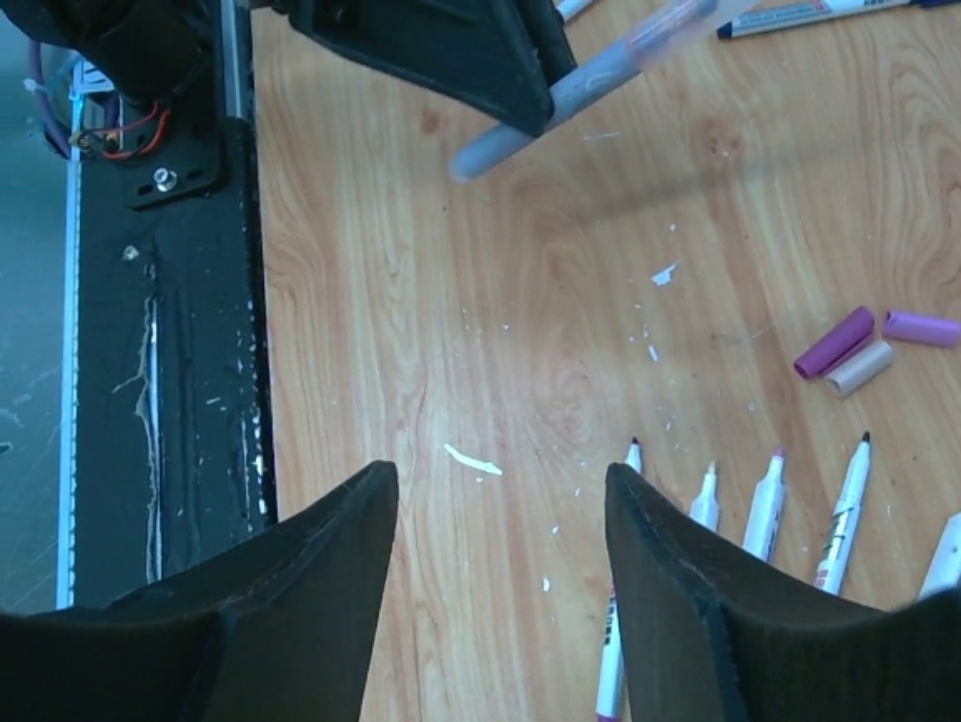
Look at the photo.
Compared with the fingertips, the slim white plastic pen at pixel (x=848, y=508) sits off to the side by 14.8 centimetres to the right.
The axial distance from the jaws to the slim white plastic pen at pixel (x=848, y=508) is 6.4 centimetres.
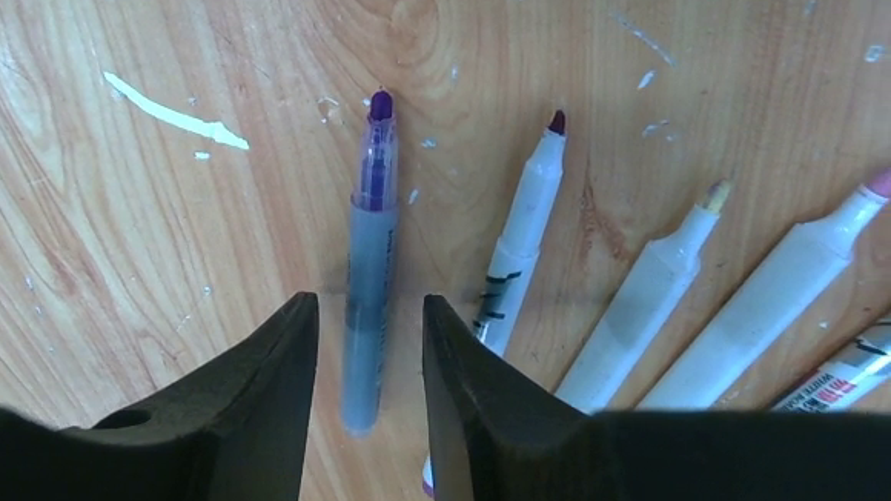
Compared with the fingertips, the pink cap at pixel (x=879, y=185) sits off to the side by 10.4 centimetres to the right.
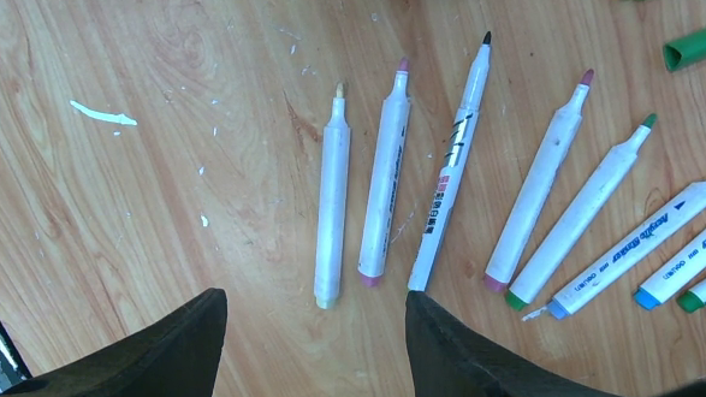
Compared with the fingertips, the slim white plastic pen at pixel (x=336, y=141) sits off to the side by 0.7 centimetres to the right.
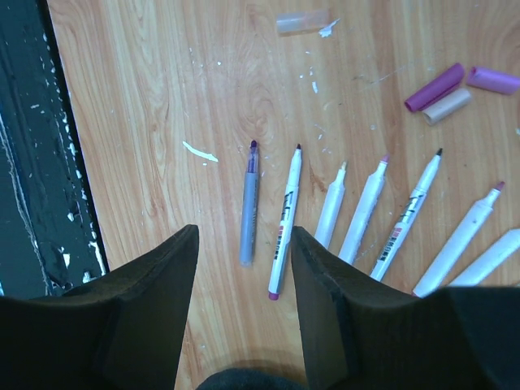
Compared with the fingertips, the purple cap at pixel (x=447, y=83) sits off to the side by 14.0 centimetres to the right.
